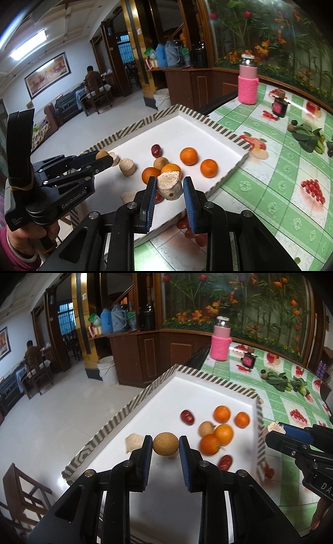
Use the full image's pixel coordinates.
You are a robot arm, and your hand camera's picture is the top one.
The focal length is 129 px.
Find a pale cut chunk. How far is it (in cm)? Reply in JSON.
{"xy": [169, 184], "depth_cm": 11.1}
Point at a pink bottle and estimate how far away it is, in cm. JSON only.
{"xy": [248, 85], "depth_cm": 33.7}
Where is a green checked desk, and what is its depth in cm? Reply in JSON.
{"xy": [271, 187], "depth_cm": 16.6}
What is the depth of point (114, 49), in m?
2.445
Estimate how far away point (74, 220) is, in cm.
14.4
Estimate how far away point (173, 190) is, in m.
0.111
